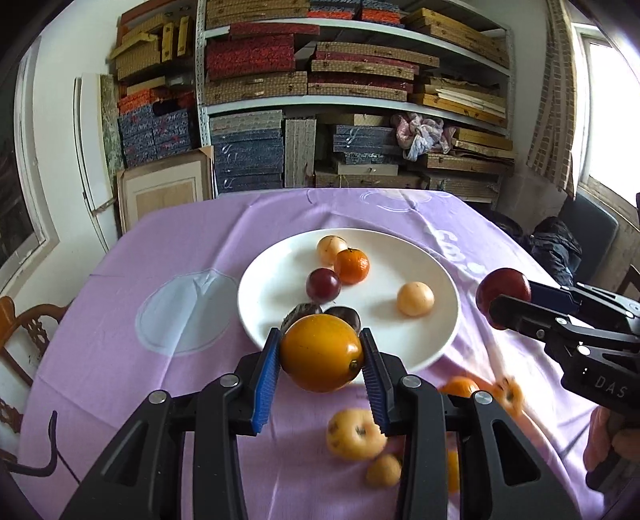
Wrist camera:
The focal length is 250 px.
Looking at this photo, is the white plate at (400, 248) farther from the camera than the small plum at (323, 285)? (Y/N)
Y.

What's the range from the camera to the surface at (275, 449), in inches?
6.4 inches.

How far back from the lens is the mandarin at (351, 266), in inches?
11.8 inches.

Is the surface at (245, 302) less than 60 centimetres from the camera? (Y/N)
Y.

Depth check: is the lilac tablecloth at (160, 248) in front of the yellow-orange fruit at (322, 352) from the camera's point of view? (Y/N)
N.

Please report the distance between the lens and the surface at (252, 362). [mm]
94 millimetres.

